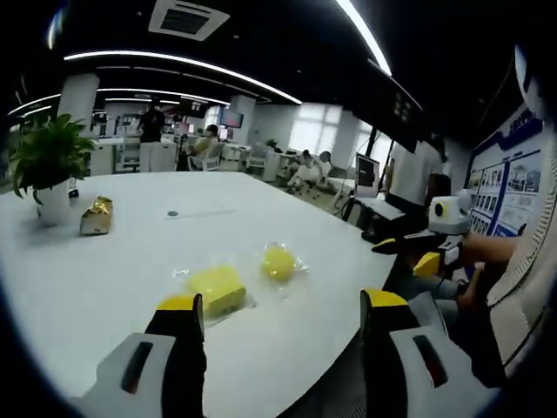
The surface at [219, 346] has a depth from the camera of 210 millimeters.
From the surface at [157, 209] to the surface at [244, 302] it is 461 millimeters.
Ranking the surface at [338, 341] and the surface at [373, 152] by depth, the farther comes out as the surface at [373, 152].
The surface at [157, 209] has a depth from the camera of 535 millimeters.
The surface at [244, 302] sits 310 millimeters from the camera.
The surface at [187, 151] has a depth from the camera of 2902 millimeters.
